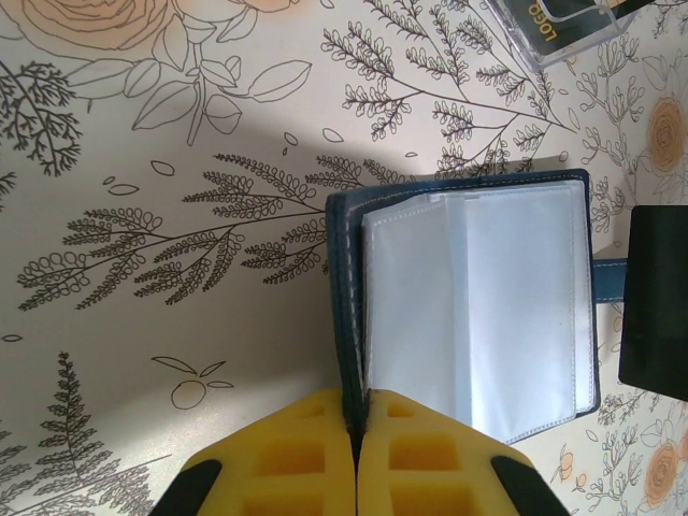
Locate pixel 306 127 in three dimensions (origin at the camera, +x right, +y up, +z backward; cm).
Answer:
(-1.2, 3.7, -11.9)

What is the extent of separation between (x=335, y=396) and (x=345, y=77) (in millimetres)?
90

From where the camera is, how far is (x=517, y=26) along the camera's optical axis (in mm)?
155

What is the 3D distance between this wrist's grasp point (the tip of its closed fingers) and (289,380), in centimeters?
3.5

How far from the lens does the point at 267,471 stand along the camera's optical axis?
0.227 ft

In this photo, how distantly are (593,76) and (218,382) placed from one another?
19.6cm

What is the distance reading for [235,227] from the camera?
0.111 metres

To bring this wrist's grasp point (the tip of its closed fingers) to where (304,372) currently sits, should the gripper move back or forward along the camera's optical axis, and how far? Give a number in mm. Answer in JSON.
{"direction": "forward", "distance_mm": 32}

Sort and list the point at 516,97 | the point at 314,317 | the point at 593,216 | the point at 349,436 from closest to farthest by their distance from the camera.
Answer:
the point at 349,436, the point at 314,317, the point at 516,97, the point at 593,216

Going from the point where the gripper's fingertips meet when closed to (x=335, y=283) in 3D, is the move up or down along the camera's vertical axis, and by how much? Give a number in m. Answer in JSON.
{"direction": "up", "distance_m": 0.029}

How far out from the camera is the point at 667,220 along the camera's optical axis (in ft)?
0.582

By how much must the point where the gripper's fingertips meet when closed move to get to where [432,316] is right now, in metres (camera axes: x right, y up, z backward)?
(0.022, 0.018, -0.023)

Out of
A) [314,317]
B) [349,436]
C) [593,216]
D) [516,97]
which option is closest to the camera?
[349,436]

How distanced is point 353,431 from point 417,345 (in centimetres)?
4.5

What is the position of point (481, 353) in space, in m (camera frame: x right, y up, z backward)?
(0.043, -0.030, -0.134)

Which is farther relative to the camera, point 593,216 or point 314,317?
point 593,216

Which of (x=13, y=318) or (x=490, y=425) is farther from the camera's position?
(x=490, y=425)

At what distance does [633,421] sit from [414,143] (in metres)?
0.210

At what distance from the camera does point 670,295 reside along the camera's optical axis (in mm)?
172

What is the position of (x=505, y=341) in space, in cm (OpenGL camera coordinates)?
(5.3, -2.8, -14.0)

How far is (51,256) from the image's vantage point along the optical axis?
91mm

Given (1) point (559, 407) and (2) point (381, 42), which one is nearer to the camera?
(2) point (381, 42)

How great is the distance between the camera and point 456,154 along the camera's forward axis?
0.483 feet

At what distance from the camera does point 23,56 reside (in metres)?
0.086

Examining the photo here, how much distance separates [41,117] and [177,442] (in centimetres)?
8.3

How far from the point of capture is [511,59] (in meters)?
0.157

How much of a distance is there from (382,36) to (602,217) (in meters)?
0.139
